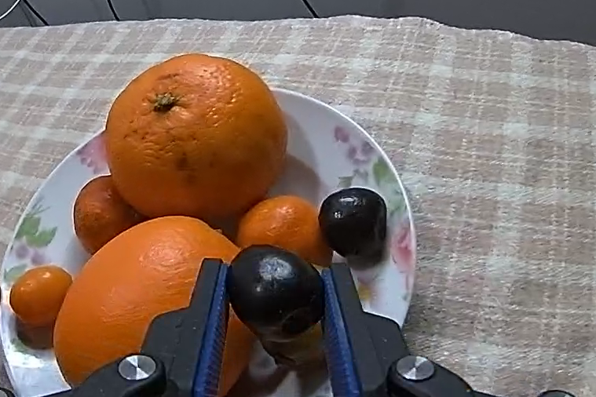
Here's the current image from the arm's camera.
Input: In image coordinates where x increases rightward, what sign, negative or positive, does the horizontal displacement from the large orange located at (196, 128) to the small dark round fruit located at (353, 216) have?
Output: positive
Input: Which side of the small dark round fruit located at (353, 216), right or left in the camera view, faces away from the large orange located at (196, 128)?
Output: right
